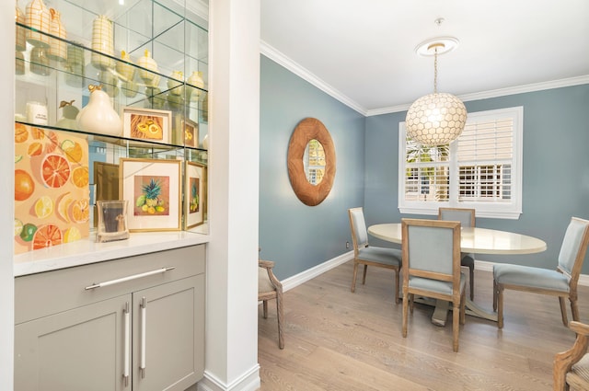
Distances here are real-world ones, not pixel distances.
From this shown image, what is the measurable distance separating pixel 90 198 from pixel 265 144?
1.73 m

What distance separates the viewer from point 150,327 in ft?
4.14

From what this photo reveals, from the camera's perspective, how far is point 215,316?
1466 mm

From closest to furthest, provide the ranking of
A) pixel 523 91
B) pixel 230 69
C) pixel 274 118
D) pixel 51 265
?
pixel 51 265
pixel 230 69
pixel 274 118
pixel 523 91

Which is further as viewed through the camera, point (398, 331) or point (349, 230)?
point (349, 230)

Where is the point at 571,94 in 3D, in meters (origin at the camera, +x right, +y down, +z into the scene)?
(3.55, -1.30, 3.48)

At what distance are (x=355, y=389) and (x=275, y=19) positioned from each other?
2820mm

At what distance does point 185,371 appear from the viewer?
55.5 inches

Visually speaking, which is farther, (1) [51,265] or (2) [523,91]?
(2) [523,91]

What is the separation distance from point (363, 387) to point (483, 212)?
3464mm

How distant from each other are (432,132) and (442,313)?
1.63 m

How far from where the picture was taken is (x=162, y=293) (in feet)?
4.28

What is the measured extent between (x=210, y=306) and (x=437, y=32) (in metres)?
2.91

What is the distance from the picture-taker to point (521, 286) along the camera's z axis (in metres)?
2.25

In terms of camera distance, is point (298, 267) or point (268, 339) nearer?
point (268, 339)

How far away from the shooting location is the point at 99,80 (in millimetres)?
1409

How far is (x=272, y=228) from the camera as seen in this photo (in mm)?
2963

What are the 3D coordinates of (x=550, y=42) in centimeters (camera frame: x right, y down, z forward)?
(248, -148, 262)

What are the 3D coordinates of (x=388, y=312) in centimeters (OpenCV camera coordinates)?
(90, 111, 258)

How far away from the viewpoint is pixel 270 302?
2768 mm

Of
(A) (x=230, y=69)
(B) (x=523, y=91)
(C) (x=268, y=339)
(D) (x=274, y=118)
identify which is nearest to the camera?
(A) (x=230, y=69)

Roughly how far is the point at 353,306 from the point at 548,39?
315 cm

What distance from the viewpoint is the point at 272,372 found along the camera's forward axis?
1745mm
